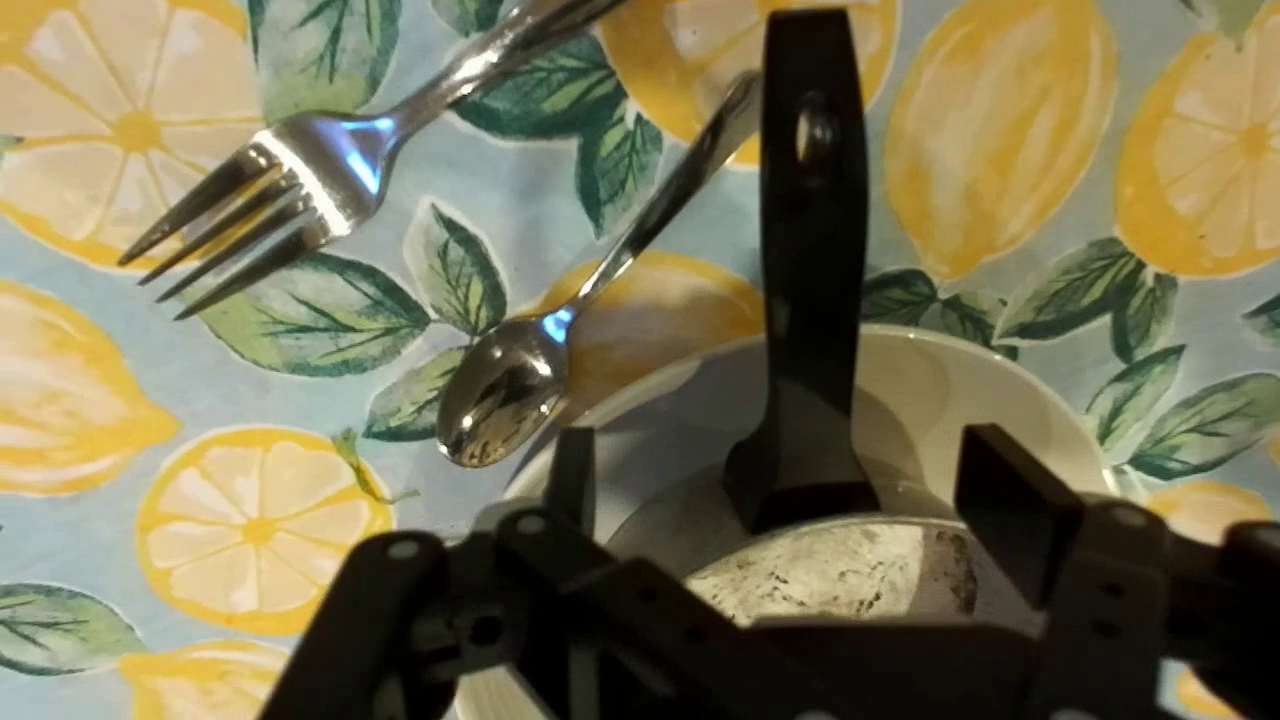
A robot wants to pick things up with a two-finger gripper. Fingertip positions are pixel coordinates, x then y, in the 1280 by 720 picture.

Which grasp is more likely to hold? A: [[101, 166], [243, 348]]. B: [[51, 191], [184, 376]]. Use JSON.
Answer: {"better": "A", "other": "misses"}

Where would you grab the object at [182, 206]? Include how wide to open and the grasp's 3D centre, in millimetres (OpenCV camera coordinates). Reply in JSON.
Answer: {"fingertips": [[69, 144], [297, 355]], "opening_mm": 69, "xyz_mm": [-115, -27, 186]}

